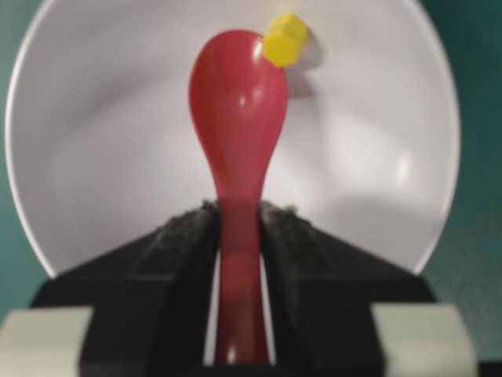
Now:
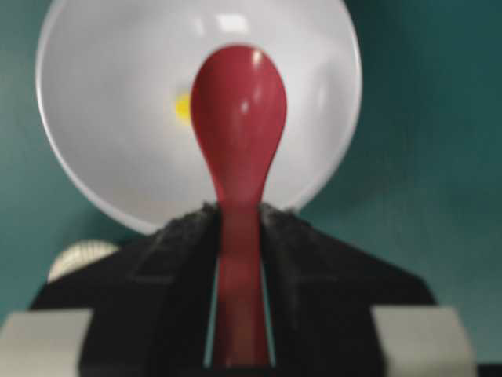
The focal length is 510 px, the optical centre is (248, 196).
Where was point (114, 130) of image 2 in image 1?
[117, 188]
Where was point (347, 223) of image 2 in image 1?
hidden
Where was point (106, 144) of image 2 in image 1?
[104, 208]
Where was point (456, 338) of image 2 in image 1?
on the gripper
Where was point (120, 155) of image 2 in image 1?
[121, 222]
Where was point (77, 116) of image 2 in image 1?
[67, 173]
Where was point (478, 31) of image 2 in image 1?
out of view
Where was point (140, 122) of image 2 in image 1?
[150, 176]
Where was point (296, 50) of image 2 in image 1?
[362, 105]
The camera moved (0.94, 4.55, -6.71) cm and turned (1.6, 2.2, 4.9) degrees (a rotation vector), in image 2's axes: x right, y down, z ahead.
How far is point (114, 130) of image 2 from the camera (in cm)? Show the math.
Same point in image 1: (117, 188)
Lens distortion: small
Corrected for the turn = (117, 188) rotated by (-1.6, -2.2, -4.9) degrees = (96, 214)
Shift in y = 214 - 130 = 84 px
Pixels from centre = 214 - 196 = 18 px
Depth = (focal length · move down - pixels from centre · move ahead) / shift = (510 · 4.55 - 18 · (-6.71)) / 84 = (2320.5 - (-120.78)) / 84 = 2441.28 / 84 = 29.1 cm
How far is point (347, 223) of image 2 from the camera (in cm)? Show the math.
Same point in image 1: hidden, so can't triangulate
Depth ≈ 32.3 cm
